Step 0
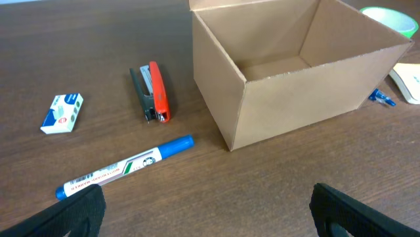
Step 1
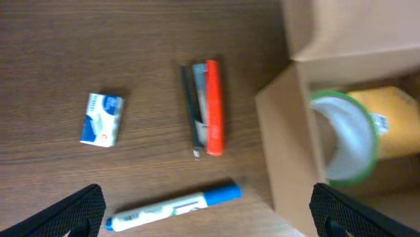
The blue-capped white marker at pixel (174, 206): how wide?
About 0.7 inches
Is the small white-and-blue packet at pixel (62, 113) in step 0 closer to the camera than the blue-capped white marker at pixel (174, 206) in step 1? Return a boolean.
False
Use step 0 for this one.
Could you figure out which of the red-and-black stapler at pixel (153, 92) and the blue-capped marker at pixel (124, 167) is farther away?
The red-and-black stapler
